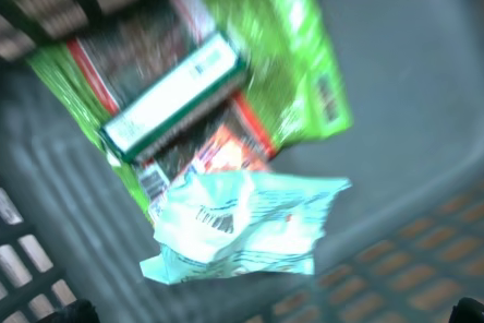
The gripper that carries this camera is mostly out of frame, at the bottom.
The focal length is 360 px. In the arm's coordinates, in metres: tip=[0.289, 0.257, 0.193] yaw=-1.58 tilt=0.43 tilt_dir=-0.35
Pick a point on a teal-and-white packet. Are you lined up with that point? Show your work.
Teal-and-white packet: pixel (238, 224)
Spot straight below the gripper: (244, 237)
Offset right in the picture ≈ -0.004 m
Offset up in the picture ≈ 0.009 m
Picture right, in the arm's axes = (cos(yaw), sin(yaw)) = (cos(-1.58), sin(-1.58)) = (-0.009, -1.000)
Picture up, in the arm's axes = (-sin(yaw), cos(yaw)) = (1.000, -0.009)
Move = offset right × picture right + offset up × picture up = -0.004 × (-0.009, -1.000) + 0.009 × (1.000, -0.009) = (0.009, 0.004) m
Goal = tip + move = (0.289, 0.257) + (0.009, 0.004) = (0.298, 0.261) m
Length of the move = √(0.009² + 0.004²) = 0.010 m
Lined up (within 0.02 m)? 0.010 < 0.02, so yes
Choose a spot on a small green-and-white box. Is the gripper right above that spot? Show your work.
Small green-and-white box: pixel (172, 94)
Spot straight below the gripper: (244, 237)
Offset right in the picture ≈ -0.042 m
Offset up in the picture ≈ 0.084 m
Picture right, in the arm's axes = (cos(yaw), sin(yaw)) = (cos(-1.58), sin(-1.58)) = (-0.009, -1.000)
Picture up, in the arm's axes = (-sin(yaw), cos(yaw)) = (1.000, -0.009)
Move = offset right × picture right + offset up × picture up = -0.042 × (-0.009, -1.000) + 0.084 × (1.000, -0.009) = (0.084, 0.041) m
Goal = tip + move = (0.289, 0.257) + (0.084, 0.041) = (0.373, 0.298) m
Length of the move = √(0.084² + 0.041²) = 0.093 m
Lined up (within 0.02 m)? 0.093 ≥ 0.02, so no
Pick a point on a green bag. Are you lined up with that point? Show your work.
Green bag: pixel (292, 71)
Spot straight below the gripper: (244, 237)
Offset right in the picture ≈ 0.034 m
Offset up in the picture ≈ 0.109 m
Picture right, in the arm's axes = (cos(yaw), sin(yaw)) = (cos(-1.58), sin(-1.58)) = (-0.009, -1.000)
Picture up, in the arm's axes = (-sin(yaw), cos(yaw)) = (1.000, -0.009)
Move = offset right × picture right + offset up × picture up = 0.034 × (-0.009, -1.000) + 0.109 × (1.000, -0.009) = (0.109, -0.035) m
Goal = tip + move = (0.289, 0.257) + (0.109, -0.035) = (0.398, 0.222) m
Length of the move = √(0.109² + (-0.035)²) = 0.114 m
Lined up (within 0.02 m)? 0.114 ≥ 0.02, so no
